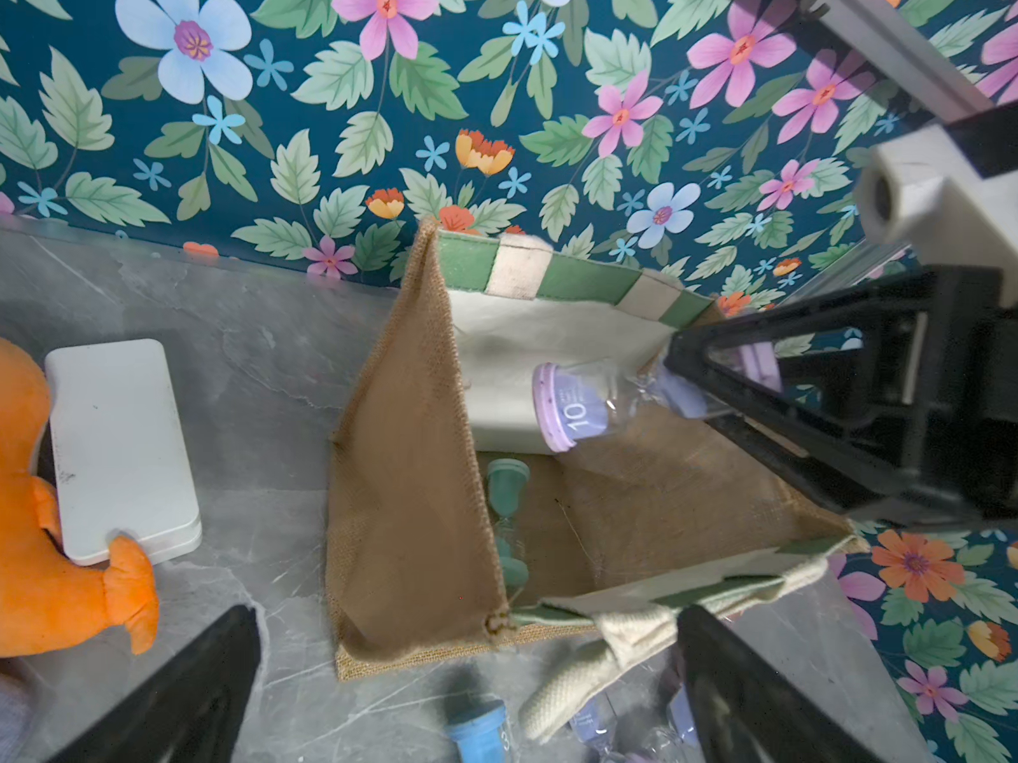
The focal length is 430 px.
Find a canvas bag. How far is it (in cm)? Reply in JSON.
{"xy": [657, 522], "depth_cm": 36.9}
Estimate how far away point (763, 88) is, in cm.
42.8
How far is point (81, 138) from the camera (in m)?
0.35
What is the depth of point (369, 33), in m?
0.33
